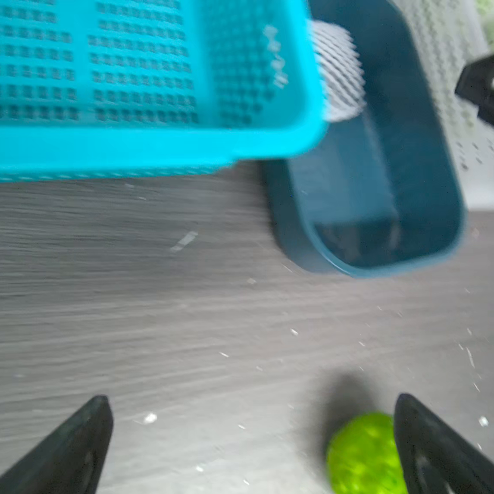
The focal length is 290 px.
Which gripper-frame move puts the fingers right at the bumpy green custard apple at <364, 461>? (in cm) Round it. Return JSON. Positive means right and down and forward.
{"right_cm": 8, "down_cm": 11, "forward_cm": 5}
